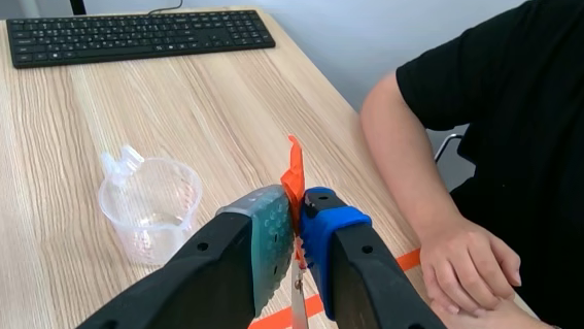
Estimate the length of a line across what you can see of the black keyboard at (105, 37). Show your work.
Real size ≈ 40.8 cm
Edges: (11, 44), (265, 26)
Apparent size = √((265 − 11)² + (44 − 26)²) = 255 px
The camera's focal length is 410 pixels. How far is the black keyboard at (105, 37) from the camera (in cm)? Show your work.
Depth = focal length × real size / apparent size = 410 × 40.8 / 255 = 65.6 cm
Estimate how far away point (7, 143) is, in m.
0.497
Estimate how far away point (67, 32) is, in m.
0.643
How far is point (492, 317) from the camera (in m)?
0.414
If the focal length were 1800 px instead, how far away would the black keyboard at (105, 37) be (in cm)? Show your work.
Depth = focal length × real size / apparent size = 1800 × 40.8 / 255 = 288.0 cm
